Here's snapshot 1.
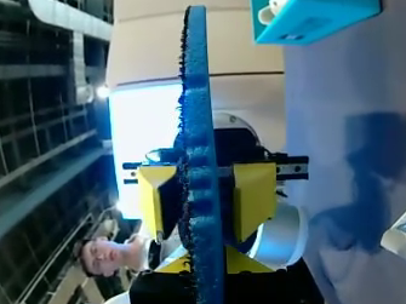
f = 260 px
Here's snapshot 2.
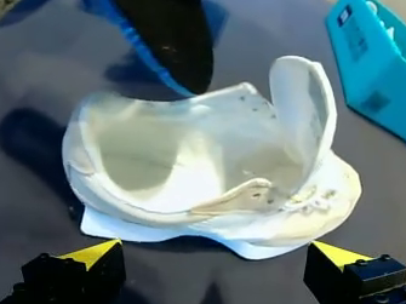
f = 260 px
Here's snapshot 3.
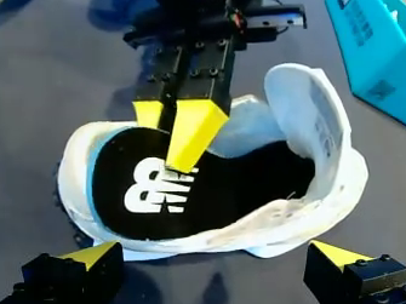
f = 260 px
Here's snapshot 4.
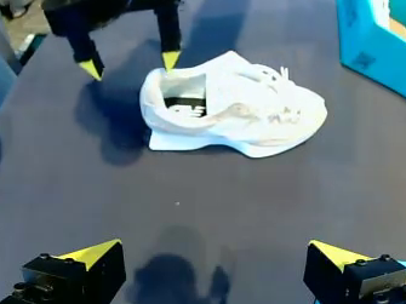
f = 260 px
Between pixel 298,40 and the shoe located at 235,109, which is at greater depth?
Looks like pixel 298,40.
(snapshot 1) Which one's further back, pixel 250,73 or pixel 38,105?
Pixel 38,105 is further.
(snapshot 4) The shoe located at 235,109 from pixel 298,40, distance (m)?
Close to 0.32m.
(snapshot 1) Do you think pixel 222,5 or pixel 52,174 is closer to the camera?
Going with pixel 222,5.
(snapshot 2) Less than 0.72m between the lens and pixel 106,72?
Yes
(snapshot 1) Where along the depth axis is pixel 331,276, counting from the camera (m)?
About 0.51m.
